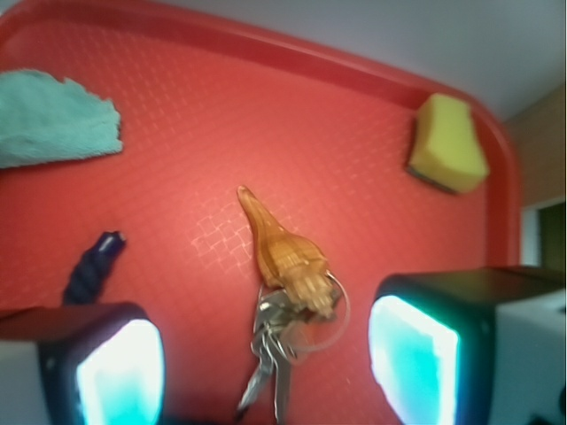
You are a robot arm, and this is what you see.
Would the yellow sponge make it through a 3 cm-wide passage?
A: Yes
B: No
B: No
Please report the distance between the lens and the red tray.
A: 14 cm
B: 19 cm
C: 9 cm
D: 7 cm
B: 19 cm
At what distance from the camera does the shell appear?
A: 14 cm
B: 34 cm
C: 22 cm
A: 14 cm
